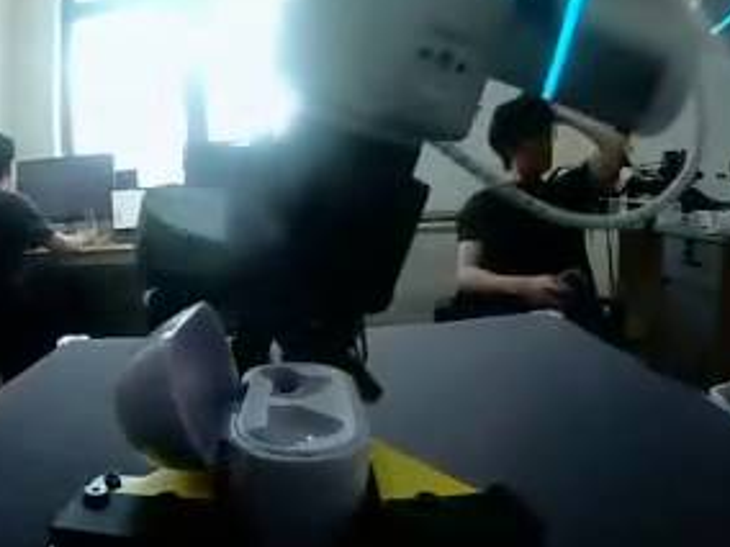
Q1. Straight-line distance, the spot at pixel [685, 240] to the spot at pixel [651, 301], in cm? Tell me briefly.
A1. Roughly 33 cm in a straight line.

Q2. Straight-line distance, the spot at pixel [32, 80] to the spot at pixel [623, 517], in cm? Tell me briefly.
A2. Roughly 324 cm in a straight line.

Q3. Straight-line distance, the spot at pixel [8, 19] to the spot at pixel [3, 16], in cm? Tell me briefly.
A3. Roughly 5 cm in a straight line.

